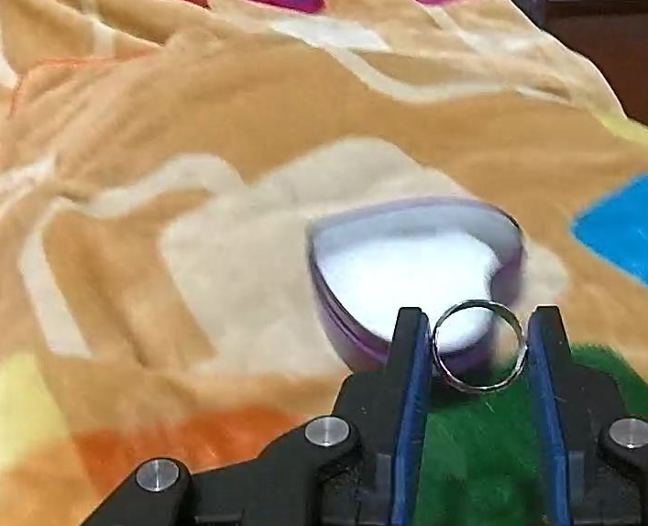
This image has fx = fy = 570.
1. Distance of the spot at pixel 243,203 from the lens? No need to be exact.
32 centimetres
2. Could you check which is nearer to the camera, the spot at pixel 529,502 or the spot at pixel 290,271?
the spot at pixel 529,502
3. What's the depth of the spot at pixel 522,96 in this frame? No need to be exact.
38 centimetres
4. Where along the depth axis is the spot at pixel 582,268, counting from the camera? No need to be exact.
27 centimetres
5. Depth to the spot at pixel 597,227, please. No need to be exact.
28 centimetres
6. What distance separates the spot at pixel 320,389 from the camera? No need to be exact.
24 centimetres
